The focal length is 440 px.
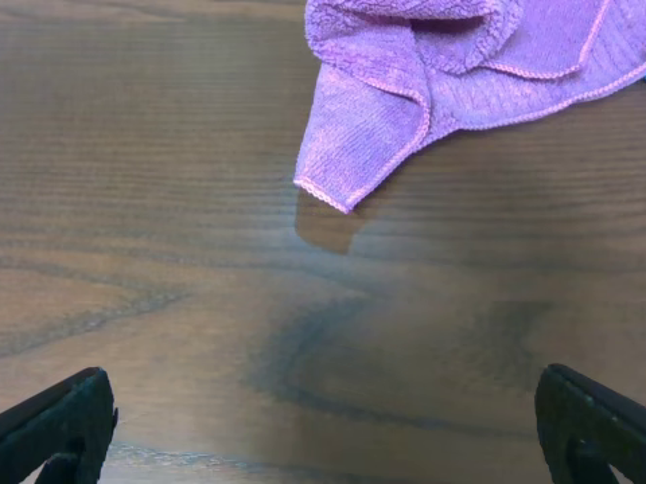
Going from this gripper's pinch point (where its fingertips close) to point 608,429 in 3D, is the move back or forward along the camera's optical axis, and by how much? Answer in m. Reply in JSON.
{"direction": "back", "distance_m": 0.025}

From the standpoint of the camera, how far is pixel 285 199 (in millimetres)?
213

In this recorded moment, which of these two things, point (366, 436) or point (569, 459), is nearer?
point (569, 459)

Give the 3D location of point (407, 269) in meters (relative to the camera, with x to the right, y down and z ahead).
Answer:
(0.038, 0.012, 0.198)

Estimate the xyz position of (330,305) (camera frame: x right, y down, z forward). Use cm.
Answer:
(0.3, 2.8, 19.0)

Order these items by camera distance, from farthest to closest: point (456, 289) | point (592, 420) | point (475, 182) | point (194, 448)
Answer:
point (475, 182)
point (456, 289)
point (194, 448)
point (592, 420)

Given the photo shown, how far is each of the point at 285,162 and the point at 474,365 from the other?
13.0 cm

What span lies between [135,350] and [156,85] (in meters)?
0.151

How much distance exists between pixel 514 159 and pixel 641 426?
18.1cm

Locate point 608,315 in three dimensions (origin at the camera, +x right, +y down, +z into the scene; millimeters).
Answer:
(124, 32, 189)

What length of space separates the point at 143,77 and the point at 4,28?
104 millimetres

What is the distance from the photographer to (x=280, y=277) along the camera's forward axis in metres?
0.195

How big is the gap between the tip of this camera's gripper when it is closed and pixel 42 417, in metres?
0.052

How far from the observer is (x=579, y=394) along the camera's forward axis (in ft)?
0.262

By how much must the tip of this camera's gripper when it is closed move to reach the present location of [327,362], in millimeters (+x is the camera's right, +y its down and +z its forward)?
(3, 15, 84)

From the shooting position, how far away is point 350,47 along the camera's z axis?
0.723 feet

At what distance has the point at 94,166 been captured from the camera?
0.221 m

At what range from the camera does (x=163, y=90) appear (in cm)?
24.5

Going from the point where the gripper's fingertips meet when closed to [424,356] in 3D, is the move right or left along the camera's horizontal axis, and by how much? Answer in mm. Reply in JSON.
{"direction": "right", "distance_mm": 43}

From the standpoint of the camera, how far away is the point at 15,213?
0.209 meters

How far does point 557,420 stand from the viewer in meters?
0.085

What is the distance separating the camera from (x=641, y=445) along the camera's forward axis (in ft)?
0.208

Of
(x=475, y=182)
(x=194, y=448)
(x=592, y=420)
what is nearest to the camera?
(x=592, y=420)

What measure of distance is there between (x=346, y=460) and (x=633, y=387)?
0.391ft

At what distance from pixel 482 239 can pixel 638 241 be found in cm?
7.4

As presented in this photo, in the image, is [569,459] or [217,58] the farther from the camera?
[217,58]

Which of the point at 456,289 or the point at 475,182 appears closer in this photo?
the point at 456,289
